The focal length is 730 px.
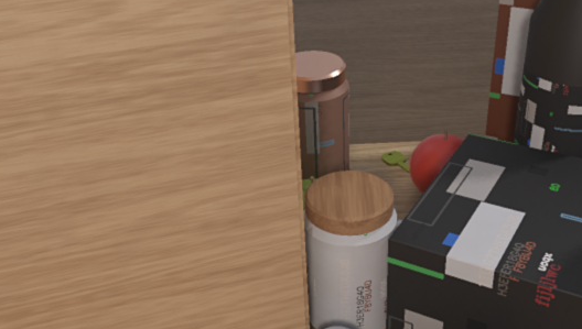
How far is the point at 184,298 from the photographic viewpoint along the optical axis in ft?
1.496

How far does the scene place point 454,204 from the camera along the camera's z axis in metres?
0.503

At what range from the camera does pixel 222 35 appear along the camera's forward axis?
377 mm

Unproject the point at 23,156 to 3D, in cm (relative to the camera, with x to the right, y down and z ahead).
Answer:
(-13.8, -0.4, 37.9)

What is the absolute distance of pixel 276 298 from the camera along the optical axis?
1.567 feet

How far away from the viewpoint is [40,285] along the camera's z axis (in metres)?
0.421

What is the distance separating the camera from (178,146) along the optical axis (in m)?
0.402

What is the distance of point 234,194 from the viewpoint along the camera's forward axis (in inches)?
16.83

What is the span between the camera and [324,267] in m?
0.493

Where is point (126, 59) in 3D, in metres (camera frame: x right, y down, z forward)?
(-0.083, -0.053, 0.369)

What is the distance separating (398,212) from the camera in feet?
2.170

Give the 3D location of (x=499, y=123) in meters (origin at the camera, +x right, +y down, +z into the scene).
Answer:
(0.193, -0.038, 0.669)
